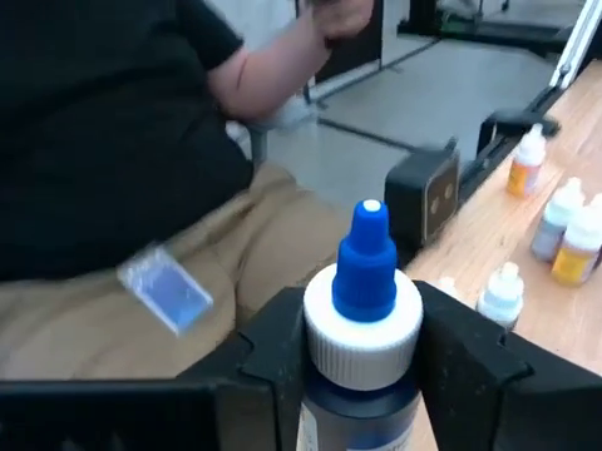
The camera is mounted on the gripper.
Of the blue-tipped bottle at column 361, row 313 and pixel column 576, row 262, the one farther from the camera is pixel column 576, row 262.
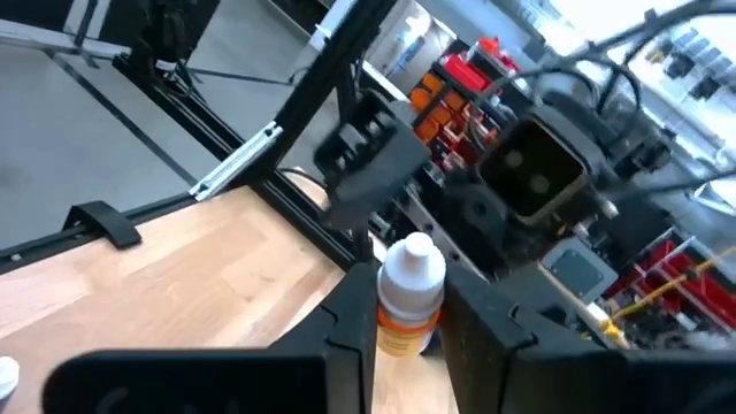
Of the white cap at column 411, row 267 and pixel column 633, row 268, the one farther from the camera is pixel column 633, row 268.
